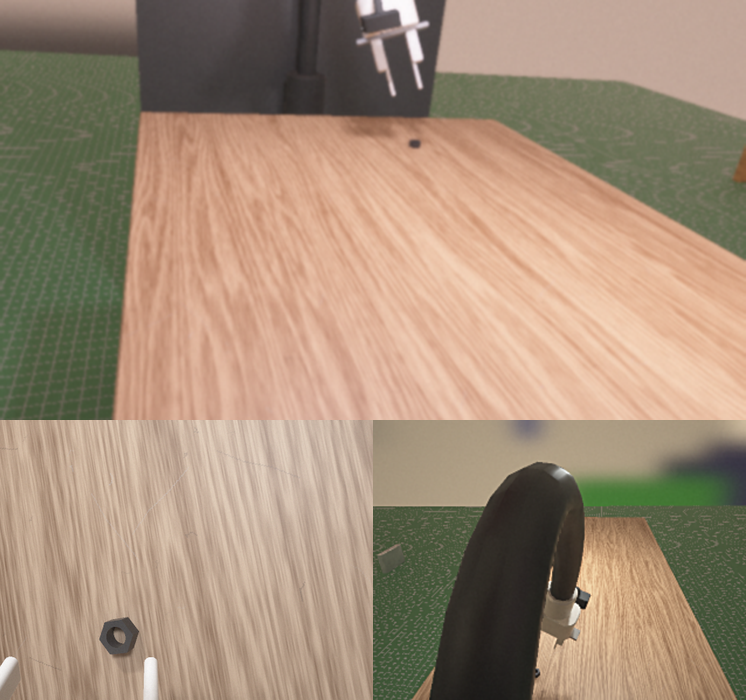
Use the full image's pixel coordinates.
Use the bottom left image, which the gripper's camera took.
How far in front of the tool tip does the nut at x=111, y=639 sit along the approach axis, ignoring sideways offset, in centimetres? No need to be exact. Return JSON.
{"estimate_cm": 8}

